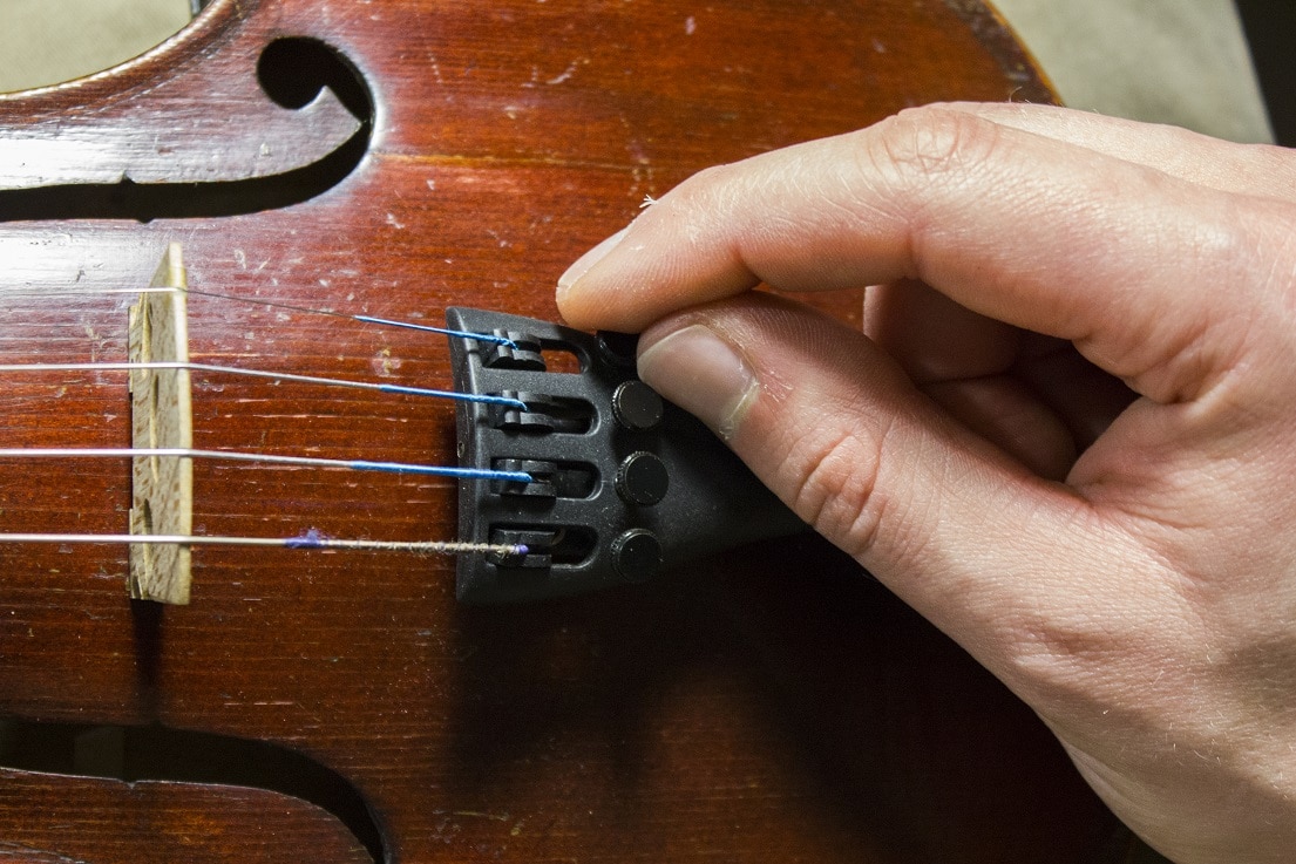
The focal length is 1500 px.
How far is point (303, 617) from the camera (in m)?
0.193
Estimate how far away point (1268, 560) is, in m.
0.176
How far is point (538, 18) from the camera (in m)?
0.219
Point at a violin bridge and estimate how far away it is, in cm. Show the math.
Position in the image: (160, 433)
Endpoints: (160, 601), (172, 244)
Span in the image = sqrt((172 - 160)**2 + (601 - 244)**2) = 357 px
Physical span ~ 4.3 cm
Distance from the camera = focal length * physical span / span in the image = 1500 * 4.3 / 357 = 18.1 cm
